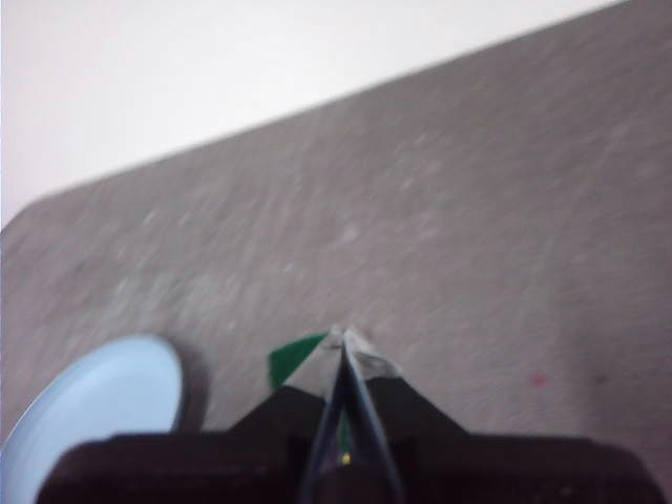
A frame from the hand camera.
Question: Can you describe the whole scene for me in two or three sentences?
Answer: The view is blurry and looks down past a dark gripper at a greyish-brown surface with a bright white area beyond it. A pale blue, rounded object sits at the lower left, partly cut off by the edge of the photo. Near the gripper's tip there is something whitish and something dark green.

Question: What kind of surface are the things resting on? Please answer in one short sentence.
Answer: They are on a greyish-brown surface with a few lighter marks on it.

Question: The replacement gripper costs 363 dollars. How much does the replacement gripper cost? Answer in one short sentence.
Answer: The replacement gripper costs 363 dollars.

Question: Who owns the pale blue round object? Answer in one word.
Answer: Unknown

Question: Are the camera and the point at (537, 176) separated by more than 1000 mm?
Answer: no

